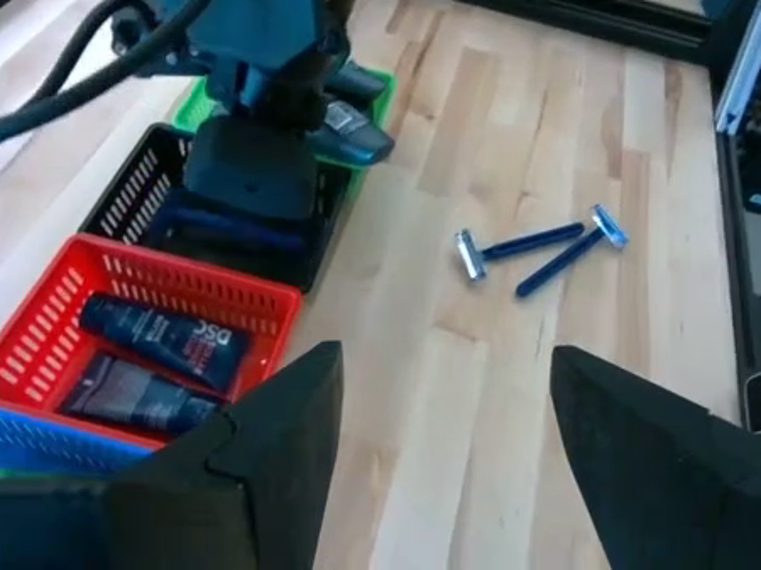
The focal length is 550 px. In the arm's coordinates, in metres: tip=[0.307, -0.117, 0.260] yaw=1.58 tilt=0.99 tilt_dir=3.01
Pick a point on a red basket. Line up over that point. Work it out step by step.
Red basket: at (39, 327)
Going straight down, the gripper lands at: (323, 566)
Error right in the picture ≈ -0.192 m
Error up in the picture ≈ 0.126 m
Picture right, in the arm's axes = (cos(yaw), sin(yaw)) = (cos(1.58), sin(1.58)) = (-0.009, 1.000)
Picture up, in the arm's axes = (-sin(yaw), cos(yaw)) = (-1.000, -0.009)
Move = error right × picture right + error up × picture up = -0.192 × (-0.009, 1.000) + 0.126 × (-1.000, -0.009) = (-0.124, -0.193) m
New position = tip + move = (0.307, -0.117) + (-0.124, -0.193) = (0.183, -0.310) m
Distance to move = √((-0.124)² + (-0.193)²) = 0.229 m
Lined up to begin with (within 0.02 m)? 0.229 ≥ 0.02, so no
